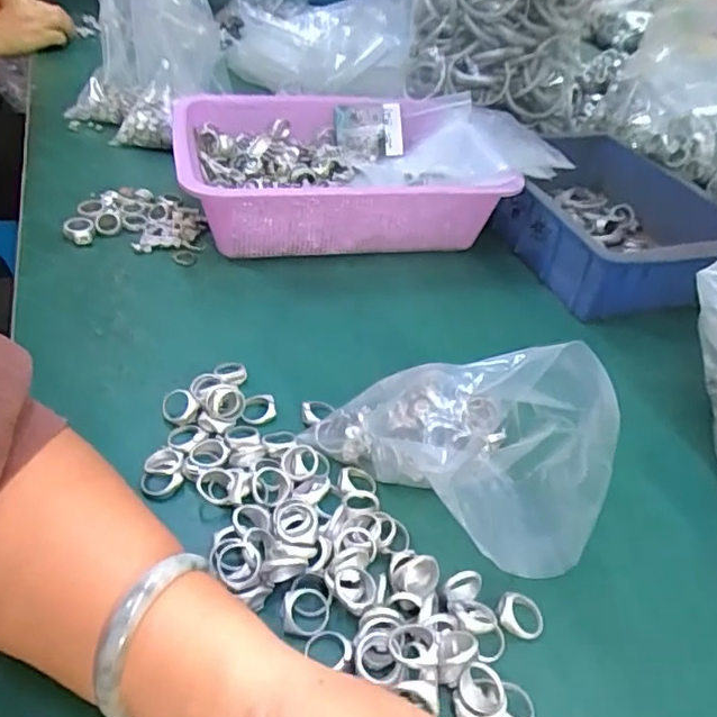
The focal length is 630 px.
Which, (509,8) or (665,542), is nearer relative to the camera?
(665,542)

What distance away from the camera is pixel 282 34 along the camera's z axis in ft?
2.659

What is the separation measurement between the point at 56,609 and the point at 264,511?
0.123 m

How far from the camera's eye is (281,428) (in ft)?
1.350

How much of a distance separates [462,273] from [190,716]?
1.482ft

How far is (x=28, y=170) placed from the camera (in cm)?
62.7

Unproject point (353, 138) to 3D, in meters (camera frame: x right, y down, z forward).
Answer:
(-0.006, -0.236, 0.674)

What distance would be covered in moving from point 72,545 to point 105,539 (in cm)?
1.3

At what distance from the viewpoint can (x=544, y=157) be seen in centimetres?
60.8

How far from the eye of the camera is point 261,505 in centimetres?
35.7

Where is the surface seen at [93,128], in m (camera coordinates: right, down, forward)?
(-0.312, -0.271, 0.731)

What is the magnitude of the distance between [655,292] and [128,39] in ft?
2.010

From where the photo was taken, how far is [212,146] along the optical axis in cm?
60.1

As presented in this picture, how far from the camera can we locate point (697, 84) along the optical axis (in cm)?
72.1

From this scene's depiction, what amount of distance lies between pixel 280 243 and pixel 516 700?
38.8 cm

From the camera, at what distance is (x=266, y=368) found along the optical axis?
1.517 ft

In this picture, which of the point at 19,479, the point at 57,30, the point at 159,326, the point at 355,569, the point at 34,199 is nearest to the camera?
the point at 19,479

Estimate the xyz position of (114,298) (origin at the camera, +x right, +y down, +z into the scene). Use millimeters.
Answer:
(-196, -48, 497)

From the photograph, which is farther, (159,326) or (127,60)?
(127,60)

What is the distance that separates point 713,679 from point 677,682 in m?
0.020

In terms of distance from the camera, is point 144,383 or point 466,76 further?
point 466,76

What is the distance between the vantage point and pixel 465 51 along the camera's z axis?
2.307ft

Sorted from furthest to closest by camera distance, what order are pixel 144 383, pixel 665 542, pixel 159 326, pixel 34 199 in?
1. pixel 34 199
2. pixel 159 326
3. pixel 144 383
4. pixel 665 542
